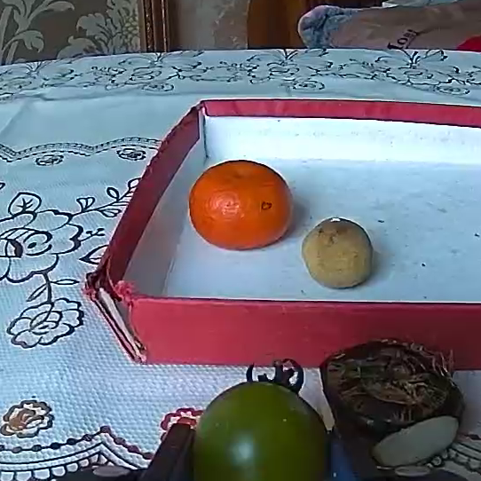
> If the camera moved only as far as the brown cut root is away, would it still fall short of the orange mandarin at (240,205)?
Yes
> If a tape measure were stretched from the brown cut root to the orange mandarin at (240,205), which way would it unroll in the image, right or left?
Left
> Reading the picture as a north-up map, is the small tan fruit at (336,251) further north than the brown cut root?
Yes
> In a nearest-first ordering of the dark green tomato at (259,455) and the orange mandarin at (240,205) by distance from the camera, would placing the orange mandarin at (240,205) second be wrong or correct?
Correct
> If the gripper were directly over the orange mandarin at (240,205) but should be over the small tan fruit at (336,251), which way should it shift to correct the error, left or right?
Right
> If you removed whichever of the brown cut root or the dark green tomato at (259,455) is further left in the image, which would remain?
The brown cut root
